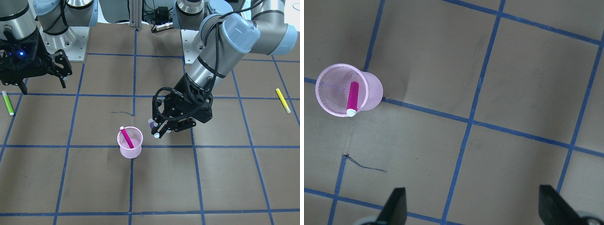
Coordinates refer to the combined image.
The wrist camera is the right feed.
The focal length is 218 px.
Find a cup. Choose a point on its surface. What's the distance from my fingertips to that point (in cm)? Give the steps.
Where the fingertips would meet: at (470, 191), depth: about 16.0 cm
Cup: at (341, 89), depth: about 44.9 cm
Forward = object depth - fingertip depth = 44.9 - 16.0 = 28.9 cm
Right of the fingertips: about -24.5 cm
Down from the fingertips: about -10.6 cm
Total distance = sqrt(forward^2 + right^2 + down^2) = sqrt(28.9^2 + (-24.5)^2 + (-10.6)^2) = 39.3 cm
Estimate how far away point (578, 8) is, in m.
0.47
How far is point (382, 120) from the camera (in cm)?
47.6
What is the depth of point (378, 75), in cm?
46.8
